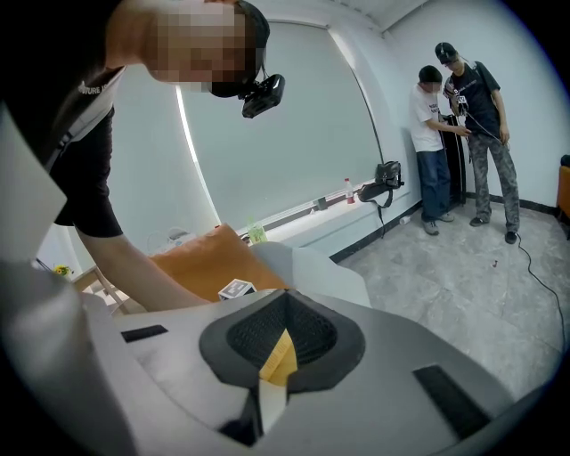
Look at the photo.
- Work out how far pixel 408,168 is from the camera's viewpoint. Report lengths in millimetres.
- 1056 millimetres
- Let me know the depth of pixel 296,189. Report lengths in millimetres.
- 1018 millimetres
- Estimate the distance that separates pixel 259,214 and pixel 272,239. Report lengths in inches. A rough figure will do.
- 9 inches
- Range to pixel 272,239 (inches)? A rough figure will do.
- 35 inches
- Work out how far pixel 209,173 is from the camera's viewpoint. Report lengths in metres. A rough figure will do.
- 0.81 metres
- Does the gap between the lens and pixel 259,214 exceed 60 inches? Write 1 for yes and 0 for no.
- 0
